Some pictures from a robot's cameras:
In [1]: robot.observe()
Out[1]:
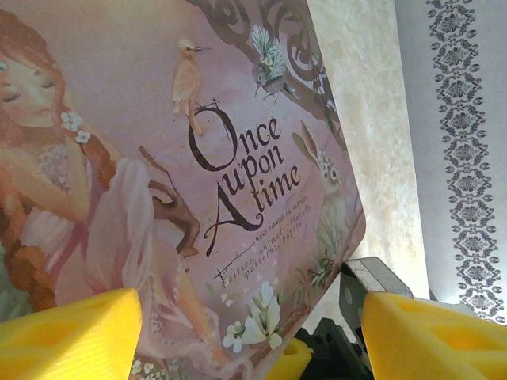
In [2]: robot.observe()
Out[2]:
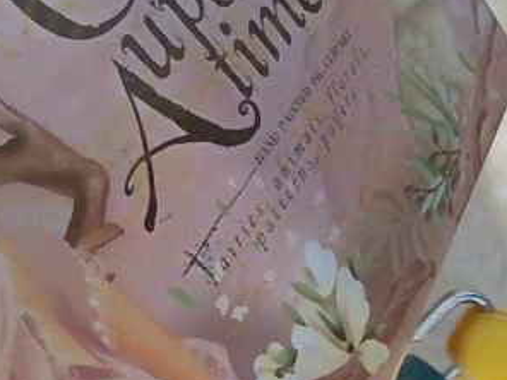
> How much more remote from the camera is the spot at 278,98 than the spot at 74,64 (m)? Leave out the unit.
0.030
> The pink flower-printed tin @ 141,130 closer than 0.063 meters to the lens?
Nope
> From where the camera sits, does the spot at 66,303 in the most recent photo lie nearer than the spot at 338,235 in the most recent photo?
Yep
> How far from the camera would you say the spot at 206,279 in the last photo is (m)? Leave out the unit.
0.121
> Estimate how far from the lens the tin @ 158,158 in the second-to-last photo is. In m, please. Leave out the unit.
0.111
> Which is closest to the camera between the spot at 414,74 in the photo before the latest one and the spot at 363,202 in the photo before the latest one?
spot at 363,202 in the photo before the latest one
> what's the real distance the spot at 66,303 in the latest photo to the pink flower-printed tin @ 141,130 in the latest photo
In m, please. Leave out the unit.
0.032
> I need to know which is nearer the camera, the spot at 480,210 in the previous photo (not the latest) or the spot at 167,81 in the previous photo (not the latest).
spot at 167,81 in the previous photo (not the latest)
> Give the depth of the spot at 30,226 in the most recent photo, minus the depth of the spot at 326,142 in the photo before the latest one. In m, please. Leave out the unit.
-0.087
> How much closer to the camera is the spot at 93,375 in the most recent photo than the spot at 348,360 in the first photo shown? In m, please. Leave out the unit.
0.087
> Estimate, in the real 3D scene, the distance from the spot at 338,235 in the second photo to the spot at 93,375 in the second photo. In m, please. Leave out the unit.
0.063
